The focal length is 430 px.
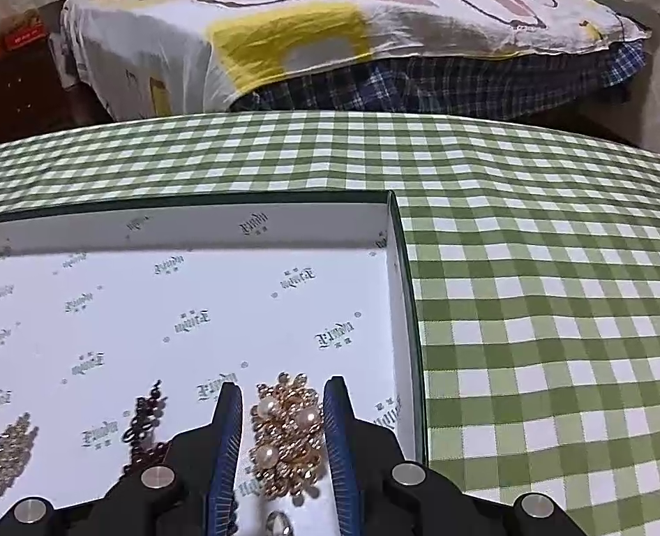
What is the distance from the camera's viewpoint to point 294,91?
1.613 feet

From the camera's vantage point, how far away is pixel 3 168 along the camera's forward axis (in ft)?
1.346

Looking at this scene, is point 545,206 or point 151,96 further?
point 151,96

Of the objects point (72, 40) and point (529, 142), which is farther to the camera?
point (72, 40)

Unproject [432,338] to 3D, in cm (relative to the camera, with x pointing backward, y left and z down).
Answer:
(-19.9, -4.9, 3.3)

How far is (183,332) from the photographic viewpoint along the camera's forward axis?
0.201m

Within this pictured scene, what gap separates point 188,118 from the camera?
0.439 m

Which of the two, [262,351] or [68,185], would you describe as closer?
[262,351]

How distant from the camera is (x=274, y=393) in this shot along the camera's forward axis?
16.5cm

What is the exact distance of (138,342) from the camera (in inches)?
7.75

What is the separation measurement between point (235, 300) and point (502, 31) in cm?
73.9

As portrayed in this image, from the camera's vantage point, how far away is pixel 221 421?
92 mm

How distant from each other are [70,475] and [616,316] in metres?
0.287

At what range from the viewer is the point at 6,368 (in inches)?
7.16

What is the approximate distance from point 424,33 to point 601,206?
416 millimetres

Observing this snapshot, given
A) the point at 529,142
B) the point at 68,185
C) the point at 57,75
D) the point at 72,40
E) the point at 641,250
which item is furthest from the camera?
the point at 57,75

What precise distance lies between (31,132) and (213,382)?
2172mm

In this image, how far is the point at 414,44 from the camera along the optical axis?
558mm

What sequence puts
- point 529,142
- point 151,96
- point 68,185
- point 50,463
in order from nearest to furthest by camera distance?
point 50,463 < point 68,185 < point 529,142 < point 151,96

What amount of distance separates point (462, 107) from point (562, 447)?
666mm

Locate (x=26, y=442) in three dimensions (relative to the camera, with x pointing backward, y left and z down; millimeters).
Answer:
(-149, 138, 80)

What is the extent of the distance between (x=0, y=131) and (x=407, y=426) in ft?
7.438

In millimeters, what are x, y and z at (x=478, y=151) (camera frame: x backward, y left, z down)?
(-358, -135, -104)
